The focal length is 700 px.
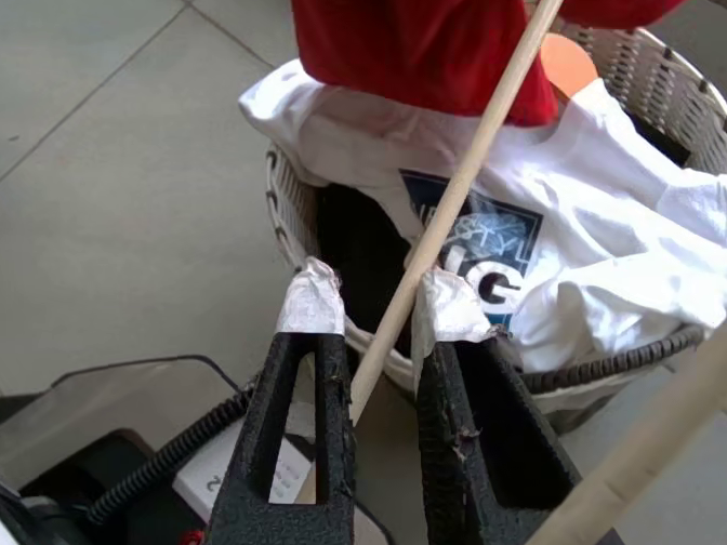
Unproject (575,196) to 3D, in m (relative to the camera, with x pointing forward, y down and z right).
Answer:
(0.538, -0.056, 0.157)

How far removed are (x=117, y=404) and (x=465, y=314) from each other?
59.7 centimetres

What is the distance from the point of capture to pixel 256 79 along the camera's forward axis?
3.525 ft

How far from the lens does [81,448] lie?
625mm

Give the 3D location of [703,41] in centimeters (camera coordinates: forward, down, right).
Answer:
(76.8, -24.0, 35.4)

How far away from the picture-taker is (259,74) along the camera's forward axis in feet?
3.536

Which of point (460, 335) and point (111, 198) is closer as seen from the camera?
point (460, 335)

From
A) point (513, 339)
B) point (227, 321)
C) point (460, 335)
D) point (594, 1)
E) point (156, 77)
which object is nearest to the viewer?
point (460, 335)

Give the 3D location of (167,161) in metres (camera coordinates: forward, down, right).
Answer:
(1.041, -0.165, -0.294)

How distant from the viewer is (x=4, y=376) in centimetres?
94.9

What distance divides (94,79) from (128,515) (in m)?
0.776

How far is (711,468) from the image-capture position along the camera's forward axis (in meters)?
0.779

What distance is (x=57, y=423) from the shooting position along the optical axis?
64.3 cm

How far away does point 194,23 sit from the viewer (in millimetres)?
1134

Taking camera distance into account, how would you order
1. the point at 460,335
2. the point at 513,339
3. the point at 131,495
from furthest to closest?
the point at 131,495 → the point at 513,339 → the point at 460,335

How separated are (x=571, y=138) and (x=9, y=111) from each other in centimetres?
93.8

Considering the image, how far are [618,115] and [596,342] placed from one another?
0.197m

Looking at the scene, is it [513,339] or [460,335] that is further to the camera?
[513,339]

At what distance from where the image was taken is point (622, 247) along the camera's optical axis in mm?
510

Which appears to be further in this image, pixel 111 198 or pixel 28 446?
pixel 111 198

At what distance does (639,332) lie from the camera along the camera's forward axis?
0.469 metres

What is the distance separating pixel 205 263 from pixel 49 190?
299 mm

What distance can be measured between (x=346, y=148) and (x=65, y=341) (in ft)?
1.877
